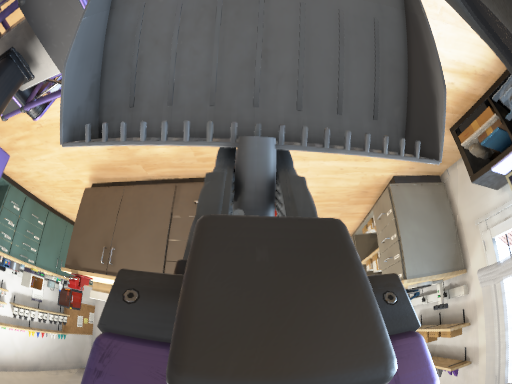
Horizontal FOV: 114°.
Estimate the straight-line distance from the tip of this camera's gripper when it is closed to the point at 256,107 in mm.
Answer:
35

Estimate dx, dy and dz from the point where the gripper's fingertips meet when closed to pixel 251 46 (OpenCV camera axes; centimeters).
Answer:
(-0.2, -7.8, -0.8)

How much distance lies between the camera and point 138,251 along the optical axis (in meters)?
1.689

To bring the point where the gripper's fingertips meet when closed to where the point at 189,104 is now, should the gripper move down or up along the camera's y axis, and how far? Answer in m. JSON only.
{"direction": "up", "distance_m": 0.038}

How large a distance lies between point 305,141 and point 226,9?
4.53 inches

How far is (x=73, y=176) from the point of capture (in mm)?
2017

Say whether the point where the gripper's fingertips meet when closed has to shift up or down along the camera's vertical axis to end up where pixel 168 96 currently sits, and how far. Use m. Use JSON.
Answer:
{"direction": "up", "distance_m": 0.044}

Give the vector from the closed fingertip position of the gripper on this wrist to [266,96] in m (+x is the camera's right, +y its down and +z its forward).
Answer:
(0.009, -0.043, 0.001)

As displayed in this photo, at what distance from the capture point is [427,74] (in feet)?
0.464

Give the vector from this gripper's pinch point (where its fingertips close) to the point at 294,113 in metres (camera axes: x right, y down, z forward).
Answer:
(0.028, -0.032, 0.005)

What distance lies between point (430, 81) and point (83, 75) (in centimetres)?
23.9

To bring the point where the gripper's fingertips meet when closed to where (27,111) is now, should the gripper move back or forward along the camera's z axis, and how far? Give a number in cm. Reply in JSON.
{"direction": "forward", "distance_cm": 47.4}

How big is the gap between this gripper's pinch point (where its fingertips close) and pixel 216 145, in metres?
0.041

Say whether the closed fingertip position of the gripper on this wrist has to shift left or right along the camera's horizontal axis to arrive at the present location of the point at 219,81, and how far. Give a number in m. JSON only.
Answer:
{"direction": "left", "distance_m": 0.024}

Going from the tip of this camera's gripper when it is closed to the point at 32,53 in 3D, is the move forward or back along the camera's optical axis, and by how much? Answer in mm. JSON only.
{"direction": "forward", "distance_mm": 265}

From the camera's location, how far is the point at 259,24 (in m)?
0.154

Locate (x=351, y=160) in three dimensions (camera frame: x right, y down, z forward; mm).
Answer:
(689, -227, 1760)

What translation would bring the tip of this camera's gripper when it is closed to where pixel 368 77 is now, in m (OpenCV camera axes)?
(0.085, -0.063, -0.001)

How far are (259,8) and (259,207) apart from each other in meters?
0.140

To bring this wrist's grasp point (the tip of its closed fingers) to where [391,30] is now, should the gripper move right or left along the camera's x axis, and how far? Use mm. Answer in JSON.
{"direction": "right", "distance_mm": 109}
